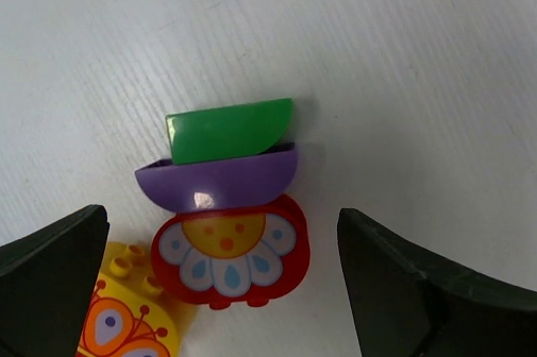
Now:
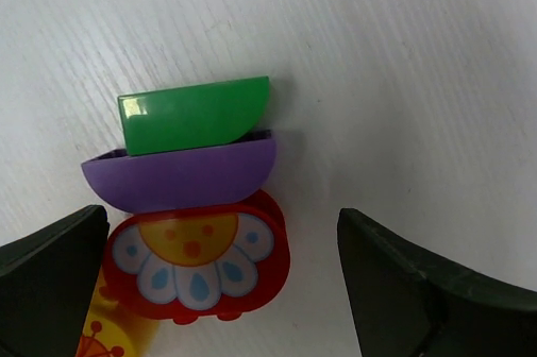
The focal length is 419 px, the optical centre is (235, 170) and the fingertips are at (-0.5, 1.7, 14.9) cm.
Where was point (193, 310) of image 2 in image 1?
[226, 297]
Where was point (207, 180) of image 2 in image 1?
[239, 185]
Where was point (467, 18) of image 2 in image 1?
[467, 43]
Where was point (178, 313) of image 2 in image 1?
[213, 299]
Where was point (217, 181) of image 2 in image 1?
[247, 186]
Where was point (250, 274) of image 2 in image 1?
[276, 266]
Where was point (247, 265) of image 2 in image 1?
[273, 258]
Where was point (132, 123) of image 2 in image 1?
[176, 138]
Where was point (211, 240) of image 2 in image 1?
[242, 236]
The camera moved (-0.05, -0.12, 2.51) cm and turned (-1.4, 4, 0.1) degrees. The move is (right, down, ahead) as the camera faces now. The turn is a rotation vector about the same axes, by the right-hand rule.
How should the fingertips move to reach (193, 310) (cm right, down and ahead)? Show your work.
Same point in image 1: (226, 297)
Lens distortion: small
Without the rotation = (226, 297) rotated by (1.4, -4, -0.1) degrees = (197, 286)
Parallax in y = 286 − 310 = -24 px
Pixels from centre = 286 − 170 = 116 px
Depth = (focal length × move down − pixels from centre × move ahead) / parallax = (419 × (-0.12) − 116 × 2.51) / (-24) = (-50.28 − 291.16) / (-24) = -341.44 / (-24) = 14.2 cm
Right of the camera = (x − centre x) × depth / focal length = (193 − 235) × 14.2 / 419 = -1.4 cm
Down from the camera = (y − centre y) × depth / focal length = (310 − 170) × 14.2 / 419 = 4.7 cm
From the fingertips = (right, down, depth) − fingertips = (-1.4, 4.7, 14.2) − (-0.5, 1.7, 14.9) = (-0.9, 3.0, -0.7) cm
Between the fingers? maybe
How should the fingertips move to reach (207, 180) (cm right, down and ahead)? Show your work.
Same point in image 1: (239, 185)
Lens distortion: small
Without the rotation = (239, 185) rotated by (1.4, -4, -0.1) degrees = (210, 175)
Parallax in y = 175 − 180 = -5 px, too small to triangulate
Depth ≈ 13.4 cm
Right of the camera = (x − centre x) × depth / focal length = (207 − 235) × 13.4 / 419 = -0.9 cm
Down from the camera = (y − centre y) × depth / focal length = (180 − 170) × 13.4 / 419 = 0.3 cm
From the fingertips = (right, down, depth) − fingertips = (-0.9, 0.3, 13.4) − (-0.5, 1.7, 14.9) = (-0.4, -1.4, -1.5) cm
Between the fingers? no
